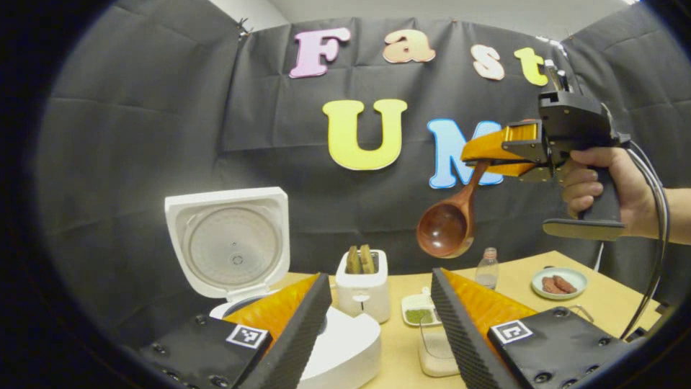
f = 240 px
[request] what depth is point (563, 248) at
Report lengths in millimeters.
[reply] 793
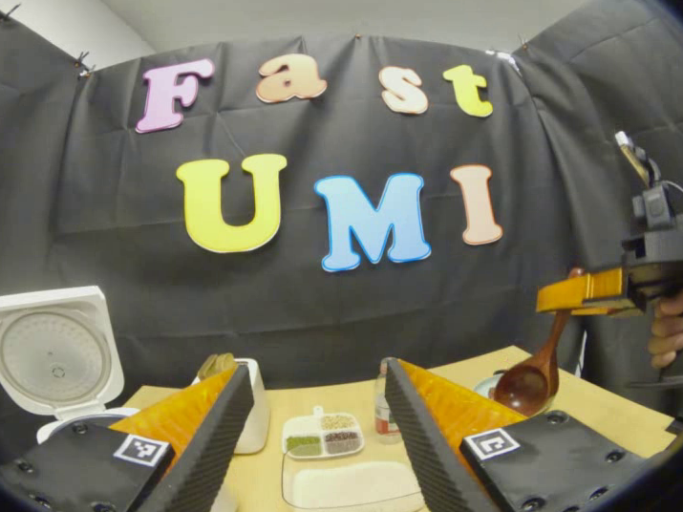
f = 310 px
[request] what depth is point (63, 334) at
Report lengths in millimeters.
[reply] 324
